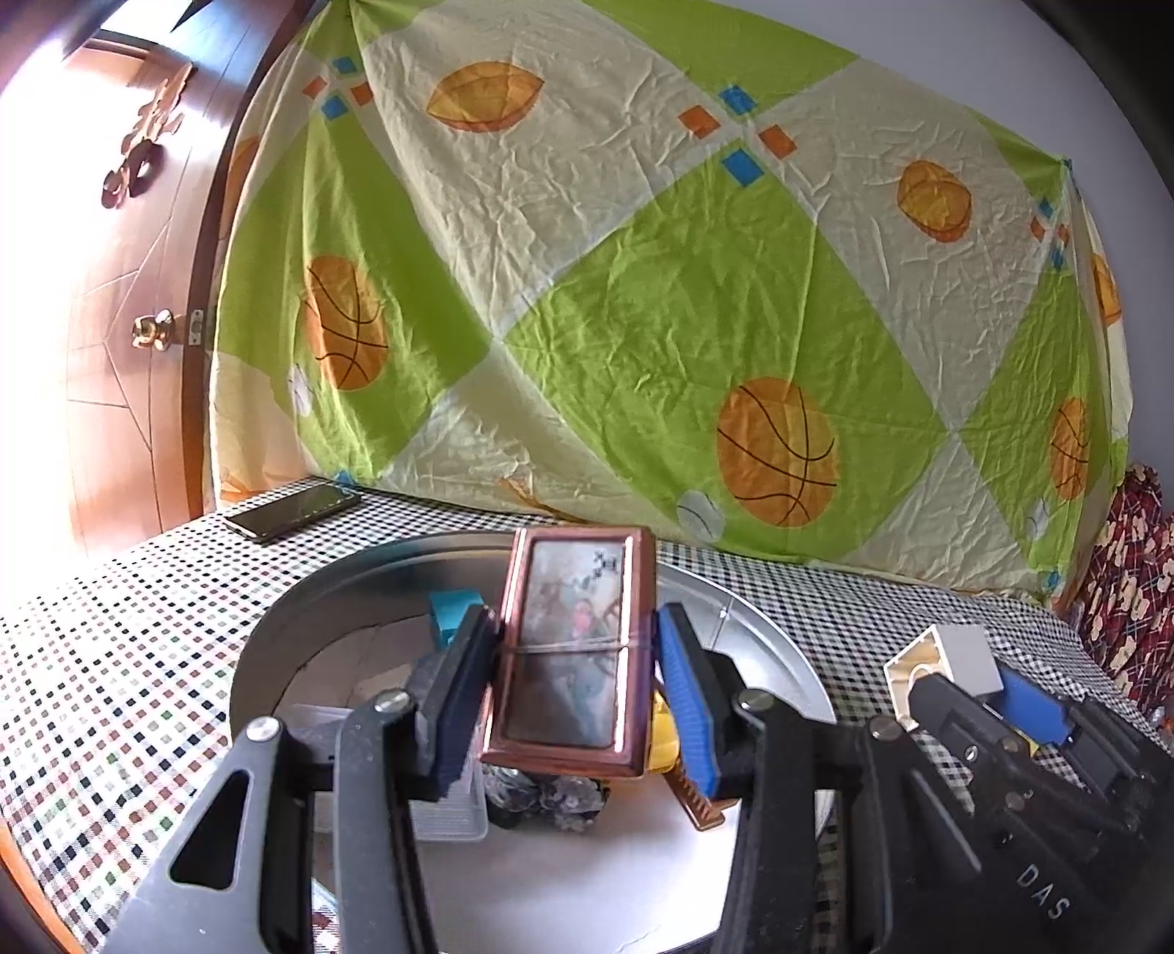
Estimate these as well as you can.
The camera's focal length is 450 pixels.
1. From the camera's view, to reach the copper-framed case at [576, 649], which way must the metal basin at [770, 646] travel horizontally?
Left
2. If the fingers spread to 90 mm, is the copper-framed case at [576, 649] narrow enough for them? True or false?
True
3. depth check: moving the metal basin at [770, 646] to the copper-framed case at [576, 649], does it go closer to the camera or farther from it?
Closer
